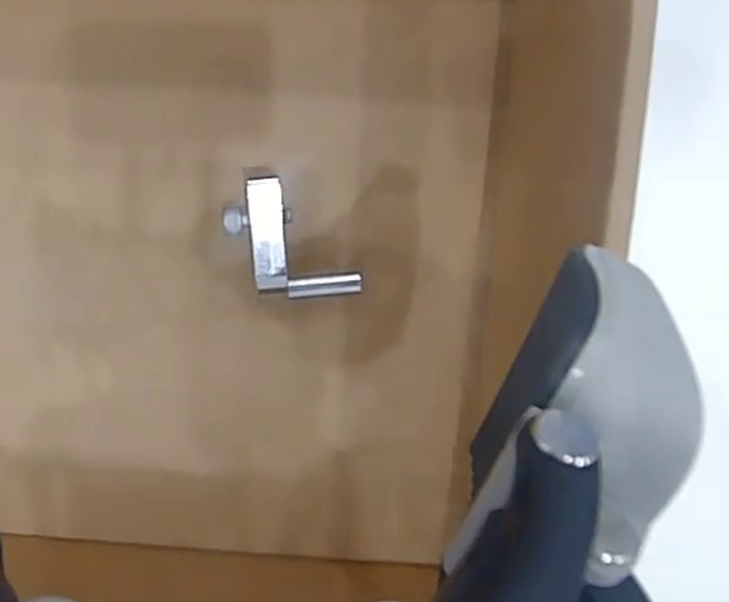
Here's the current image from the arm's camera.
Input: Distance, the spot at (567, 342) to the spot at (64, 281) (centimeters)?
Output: 16.5 cm.
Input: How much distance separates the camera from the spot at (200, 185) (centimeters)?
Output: 20.0 cm.
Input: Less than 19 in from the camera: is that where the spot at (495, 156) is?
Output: Yes.
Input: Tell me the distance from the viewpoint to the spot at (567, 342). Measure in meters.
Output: 0.099 m.
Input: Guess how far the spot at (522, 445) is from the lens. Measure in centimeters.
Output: 8.6 cm.
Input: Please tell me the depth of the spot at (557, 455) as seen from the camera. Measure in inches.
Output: 3.3 in.
